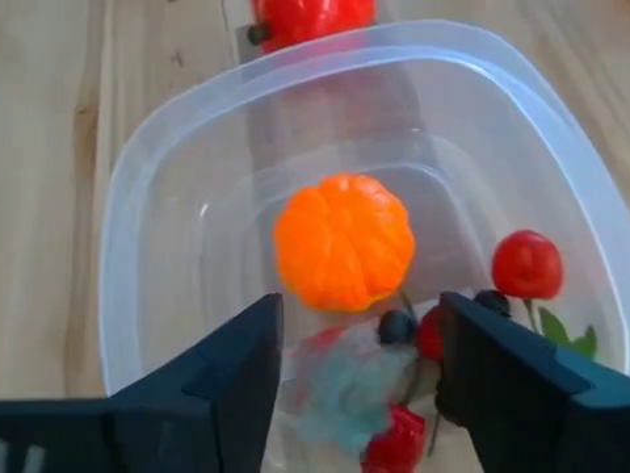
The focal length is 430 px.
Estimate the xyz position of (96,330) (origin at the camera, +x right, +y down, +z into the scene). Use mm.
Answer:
(-100, 43, 197)

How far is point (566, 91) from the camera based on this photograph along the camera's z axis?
198mm

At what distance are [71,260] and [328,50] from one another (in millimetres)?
160

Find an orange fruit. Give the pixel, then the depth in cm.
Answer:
[344, 243], 14.9 cm

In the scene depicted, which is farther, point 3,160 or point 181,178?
point 3,160

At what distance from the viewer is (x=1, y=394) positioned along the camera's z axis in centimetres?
19.5

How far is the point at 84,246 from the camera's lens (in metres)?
0.215

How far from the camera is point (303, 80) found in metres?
0.190

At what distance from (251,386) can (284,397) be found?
98mm

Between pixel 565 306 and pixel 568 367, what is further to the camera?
pixel 565 306

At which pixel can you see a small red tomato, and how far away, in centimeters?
(528,263), 15.0 centimeters

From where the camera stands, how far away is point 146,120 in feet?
0.775

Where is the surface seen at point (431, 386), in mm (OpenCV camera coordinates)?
(44, 57, 160)

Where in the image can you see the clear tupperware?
(147,145)

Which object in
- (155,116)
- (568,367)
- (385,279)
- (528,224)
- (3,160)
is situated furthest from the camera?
(3,160)

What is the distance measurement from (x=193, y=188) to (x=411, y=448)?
0.498 ft

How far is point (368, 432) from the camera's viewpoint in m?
0.154

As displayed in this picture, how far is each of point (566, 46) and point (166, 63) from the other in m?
0.218

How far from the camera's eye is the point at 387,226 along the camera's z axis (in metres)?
0.153

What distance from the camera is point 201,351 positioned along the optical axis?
74mm
